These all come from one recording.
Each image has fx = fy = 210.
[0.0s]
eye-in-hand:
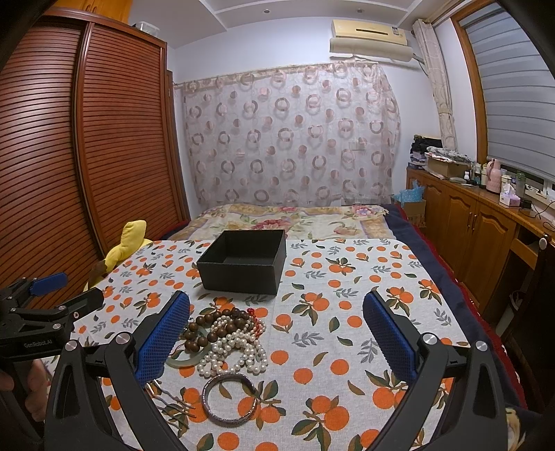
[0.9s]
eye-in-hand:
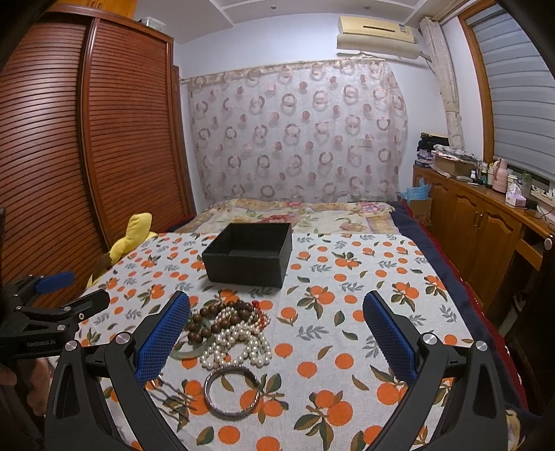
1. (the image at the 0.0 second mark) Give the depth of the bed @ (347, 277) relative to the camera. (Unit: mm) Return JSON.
{"estimate_mm": 347}
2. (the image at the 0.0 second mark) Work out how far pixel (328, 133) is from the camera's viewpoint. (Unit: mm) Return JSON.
{"estimate_mm": 1925}
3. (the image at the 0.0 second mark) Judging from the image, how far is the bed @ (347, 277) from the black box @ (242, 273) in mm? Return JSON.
{"estimate_mm": 175}
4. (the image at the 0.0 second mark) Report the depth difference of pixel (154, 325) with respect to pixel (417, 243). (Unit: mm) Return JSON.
{"estimate_mm": -847}
